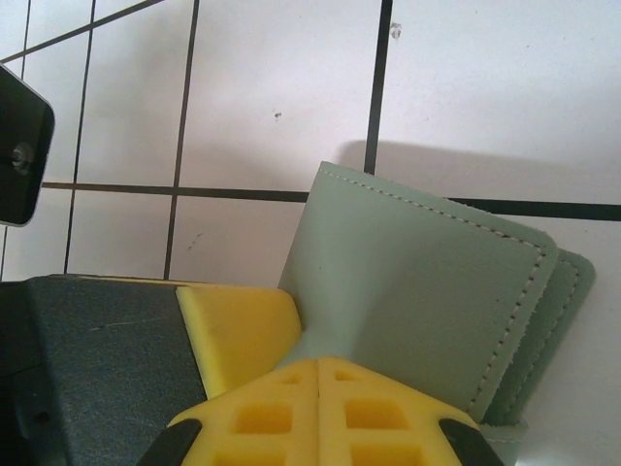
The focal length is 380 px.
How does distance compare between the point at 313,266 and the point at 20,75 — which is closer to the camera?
the point at 313,266

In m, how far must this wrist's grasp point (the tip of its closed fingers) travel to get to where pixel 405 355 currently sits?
0.023

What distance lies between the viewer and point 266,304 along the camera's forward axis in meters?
0.110

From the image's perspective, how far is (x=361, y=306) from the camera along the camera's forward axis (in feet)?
0.353

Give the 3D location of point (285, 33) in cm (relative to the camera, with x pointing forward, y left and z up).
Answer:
(15.0, 1.0, 8.0)

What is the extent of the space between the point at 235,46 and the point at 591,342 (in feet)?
0.541

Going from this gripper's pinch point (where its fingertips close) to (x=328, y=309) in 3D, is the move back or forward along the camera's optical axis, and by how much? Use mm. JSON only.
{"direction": "forward", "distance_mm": 22}

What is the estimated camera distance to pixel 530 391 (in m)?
0.097

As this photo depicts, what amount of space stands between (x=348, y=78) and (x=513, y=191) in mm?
67

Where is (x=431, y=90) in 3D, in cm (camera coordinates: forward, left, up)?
(11.7, -3.7, 4.5)

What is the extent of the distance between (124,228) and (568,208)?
7.75 inches

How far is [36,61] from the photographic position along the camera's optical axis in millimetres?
279

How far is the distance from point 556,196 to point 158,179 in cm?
16.7

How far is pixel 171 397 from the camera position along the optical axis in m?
0.089

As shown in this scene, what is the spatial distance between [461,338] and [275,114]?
0.351 feet

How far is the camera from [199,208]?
0.172 m

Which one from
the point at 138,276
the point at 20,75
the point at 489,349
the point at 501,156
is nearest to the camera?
the point at 489,349

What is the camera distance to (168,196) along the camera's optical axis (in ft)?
0.606

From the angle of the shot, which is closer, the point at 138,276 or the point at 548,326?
the point at 548,326

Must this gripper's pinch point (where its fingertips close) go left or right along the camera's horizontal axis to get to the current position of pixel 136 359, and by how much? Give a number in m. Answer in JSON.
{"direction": "left", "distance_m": 0.042}

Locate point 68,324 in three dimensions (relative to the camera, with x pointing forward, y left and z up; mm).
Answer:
(87, 55, -20)

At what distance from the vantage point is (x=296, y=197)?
14.3 centimetres

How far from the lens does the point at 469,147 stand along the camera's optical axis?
0.110 metres

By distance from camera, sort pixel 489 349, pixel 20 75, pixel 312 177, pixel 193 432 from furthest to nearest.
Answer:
pixel 20 75 → pixel 312 177 → pixel 489 349 → pixel 193 432

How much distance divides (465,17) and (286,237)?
91mm

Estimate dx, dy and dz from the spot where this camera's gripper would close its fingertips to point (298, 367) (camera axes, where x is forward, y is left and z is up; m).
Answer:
(-0.009, 0.005, 0.006)

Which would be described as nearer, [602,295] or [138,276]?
[602,295]
